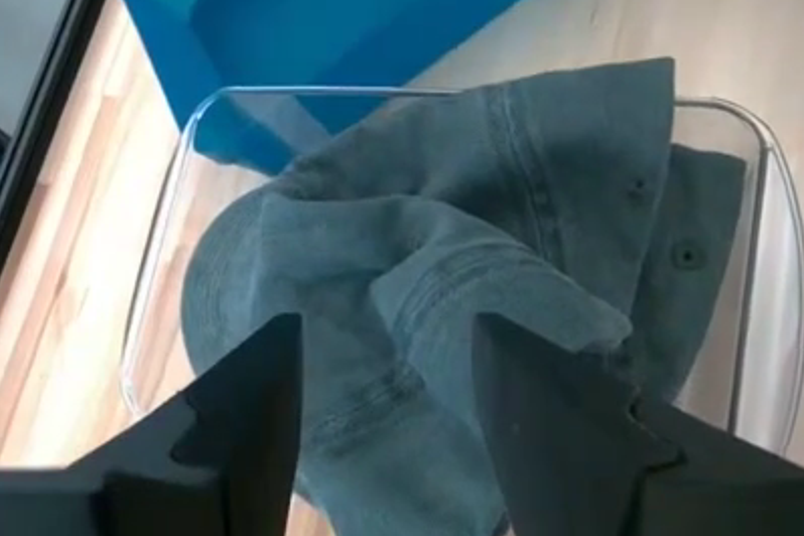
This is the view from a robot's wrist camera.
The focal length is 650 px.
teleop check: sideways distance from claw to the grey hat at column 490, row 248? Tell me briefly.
About 1.3 inches right.
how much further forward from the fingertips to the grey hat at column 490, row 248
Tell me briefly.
Roughly 2.6 inches.
